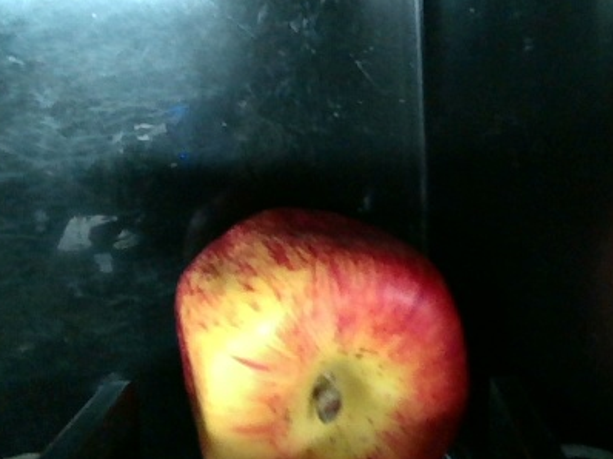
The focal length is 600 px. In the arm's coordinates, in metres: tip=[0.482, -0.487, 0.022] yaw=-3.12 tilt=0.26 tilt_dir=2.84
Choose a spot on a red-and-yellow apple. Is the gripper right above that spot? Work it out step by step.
Red-and-yellow apple: at (319, 362)
Where the gripper would land: (316, 392)
Gap right in the image ≈ -0.003 m
Gap up in the image ≈ 0.024 m
Image right, in the arm's axes = (cos(yaw), sin(yaw)) = (cos(-3.12), sin(-3.12)) = (-1.000, -0.022)
Image up, in the arm's axes = (-sin(yaw), cos(yaw)) = (0.022, -1.000)
Move = gap right × image right + gap up × image up = -0.003 × (-1.000, -0.022) + 0.024 × (0.022, -1.000) = (0.004, -0.024) m
Target = tip + move = (0.482, -0.487) + (0.004, -0.024) = (0.486, -0.511) m
Distance to move = √(0.004² + (-0.024)²) = 0.024 m
Lined up (within 0.02 m)? 0.024 ≥ 0.02, so no
